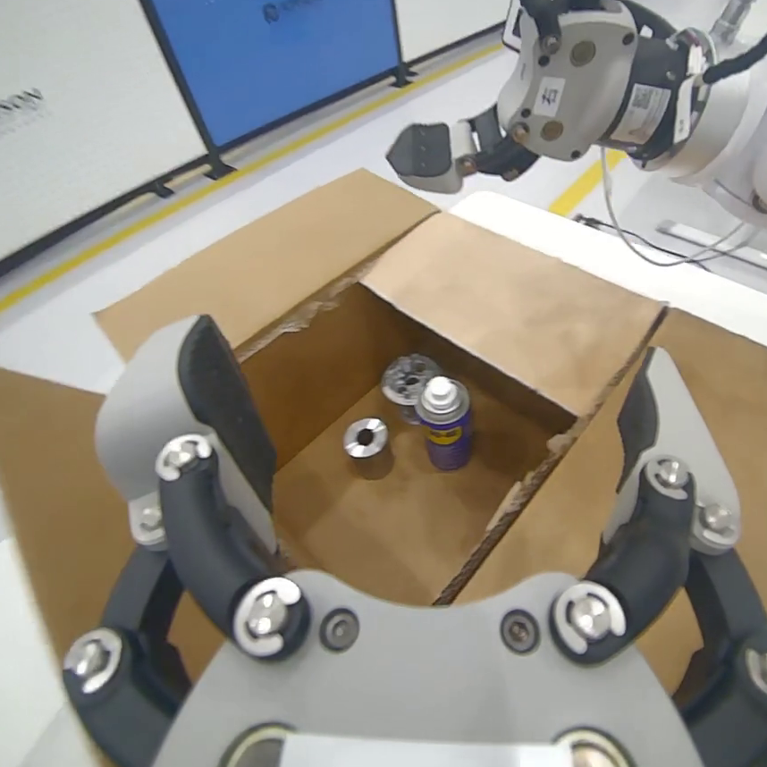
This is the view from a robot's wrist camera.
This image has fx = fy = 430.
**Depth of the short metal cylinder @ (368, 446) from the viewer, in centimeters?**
38.0 cm.

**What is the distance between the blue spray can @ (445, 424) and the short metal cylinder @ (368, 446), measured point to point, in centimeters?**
8.3 cm.

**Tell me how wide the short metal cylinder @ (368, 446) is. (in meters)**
0.039 m.

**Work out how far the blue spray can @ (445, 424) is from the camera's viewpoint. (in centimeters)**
34.1 cm.

